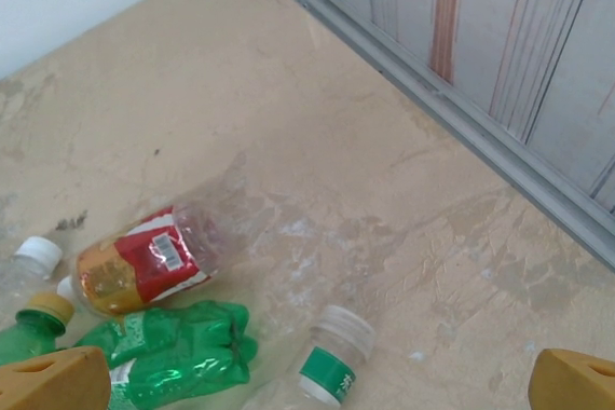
The metal rail at 479,144 lands on which side, right or left, if the image is flipped top-to-bottom?
Options: left | right
right
If the screen darkens row by row starting at the bottom, which of the red-labelled bottle at 158,261 or the metal rail at 479,144 goes dark first?
Options: the metal rail | the red-labelled bottle
the red-labelled bottle
To slide the red-labelled bottle at 158,261 toward the metal rail at 479,144, which way should I push it, left or right, from the camera's view?
Options: left | right
right
